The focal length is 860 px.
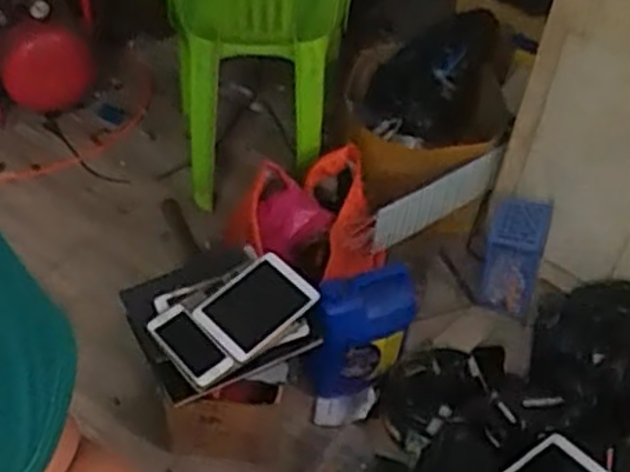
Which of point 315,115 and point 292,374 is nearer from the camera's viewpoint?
point 292,374

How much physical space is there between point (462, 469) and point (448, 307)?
44.1 centimetres

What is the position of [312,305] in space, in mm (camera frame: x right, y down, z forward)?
(-5, 122, 1498)

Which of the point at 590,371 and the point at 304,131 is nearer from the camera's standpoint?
the point at 590,371

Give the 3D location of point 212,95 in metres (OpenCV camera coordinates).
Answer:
(-0.233, -0.314, 1.941)

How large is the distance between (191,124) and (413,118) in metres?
0.52

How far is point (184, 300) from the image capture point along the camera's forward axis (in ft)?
4.80

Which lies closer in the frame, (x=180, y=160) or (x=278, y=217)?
(x=278, y=217)

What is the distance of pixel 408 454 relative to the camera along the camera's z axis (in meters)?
1.54

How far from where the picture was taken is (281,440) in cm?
159.6

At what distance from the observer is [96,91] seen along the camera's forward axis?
2146 mm

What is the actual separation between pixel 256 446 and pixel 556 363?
1.758 ft

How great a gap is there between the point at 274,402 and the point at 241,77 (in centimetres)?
105.7

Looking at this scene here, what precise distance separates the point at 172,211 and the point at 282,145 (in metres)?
0.39

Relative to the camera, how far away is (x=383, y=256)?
1736 millimetres

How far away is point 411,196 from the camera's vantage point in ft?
5.36

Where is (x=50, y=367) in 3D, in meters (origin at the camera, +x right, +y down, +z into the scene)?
(-0.112, 0.056, 0.353)

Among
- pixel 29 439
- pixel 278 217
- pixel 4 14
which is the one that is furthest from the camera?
pixel 4 14

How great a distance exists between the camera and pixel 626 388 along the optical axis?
57.30 inches

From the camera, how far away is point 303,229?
5.523 feet

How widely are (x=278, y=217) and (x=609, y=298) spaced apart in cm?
64.0

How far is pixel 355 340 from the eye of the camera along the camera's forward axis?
1.53 meters

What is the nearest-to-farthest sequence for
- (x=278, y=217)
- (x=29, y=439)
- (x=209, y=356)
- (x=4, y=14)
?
(x=29, y=439) < (x=209, y=356) < (x=278, y=217) < (x=4, y=14)
